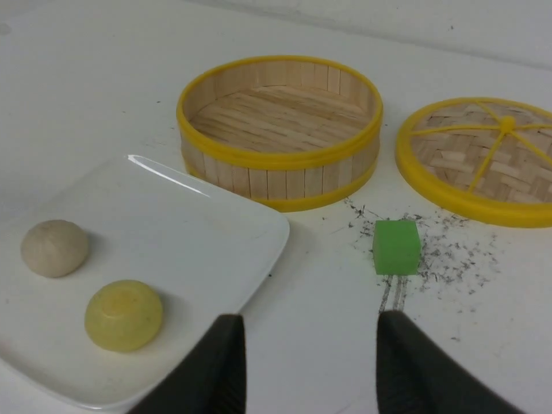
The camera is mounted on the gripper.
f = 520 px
> Is point (410, 253) nearer than 90 cm to the camera or not?
yes
> Is the camera more than 20 cm away from the steamer basket at (280, 129)?
yes
> So which is further, the pale bun at (54, 248) or the woven lid at (503, 158)?
the woven lid
